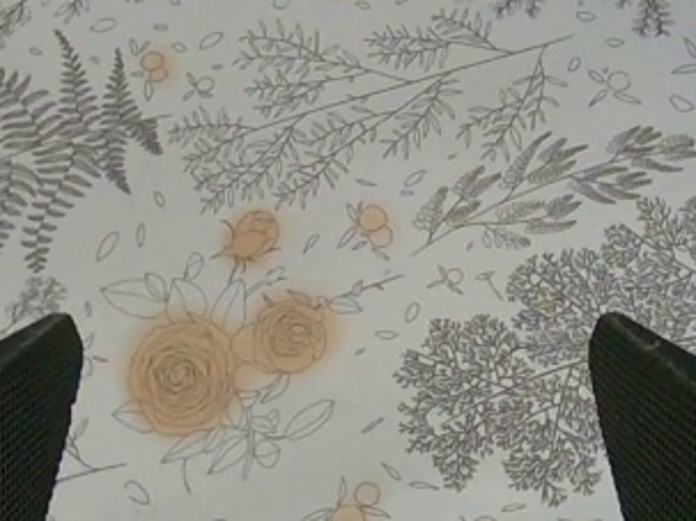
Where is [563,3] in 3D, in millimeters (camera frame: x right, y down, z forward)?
(83, -99, 344)

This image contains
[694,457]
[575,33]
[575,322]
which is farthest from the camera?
[575,33]

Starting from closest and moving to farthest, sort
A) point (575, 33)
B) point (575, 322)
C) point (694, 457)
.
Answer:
point (694, 457) < point (575, 322) < point (575, 33)

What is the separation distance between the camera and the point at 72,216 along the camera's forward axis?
0.342 meters

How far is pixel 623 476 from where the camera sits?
135 millimetres

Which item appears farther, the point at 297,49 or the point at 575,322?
the point at 297,49

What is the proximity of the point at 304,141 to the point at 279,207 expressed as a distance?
28mm

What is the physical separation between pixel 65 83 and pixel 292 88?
0.300 ft

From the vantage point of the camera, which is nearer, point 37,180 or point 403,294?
point 403,294

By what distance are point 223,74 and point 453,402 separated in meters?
0.152

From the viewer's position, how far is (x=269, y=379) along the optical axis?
323mm

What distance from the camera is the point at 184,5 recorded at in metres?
0.358

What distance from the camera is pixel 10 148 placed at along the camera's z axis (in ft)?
1.150

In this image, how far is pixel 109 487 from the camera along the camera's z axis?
12.58 inches

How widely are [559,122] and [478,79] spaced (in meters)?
0.034

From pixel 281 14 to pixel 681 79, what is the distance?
0.507ft

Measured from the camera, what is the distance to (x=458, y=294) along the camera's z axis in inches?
12.75

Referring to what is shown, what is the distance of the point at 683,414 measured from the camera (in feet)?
0.361

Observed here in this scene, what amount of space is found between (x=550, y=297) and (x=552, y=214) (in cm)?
3.0

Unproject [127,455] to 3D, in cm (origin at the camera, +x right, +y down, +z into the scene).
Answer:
(-7.8, 6.9, 32.1)

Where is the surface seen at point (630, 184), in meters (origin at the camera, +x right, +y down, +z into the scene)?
(0.102, -0.028, 0.327)

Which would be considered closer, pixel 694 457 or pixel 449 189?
pixel 694 457

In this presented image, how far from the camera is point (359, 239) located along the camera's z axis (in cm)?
33.1
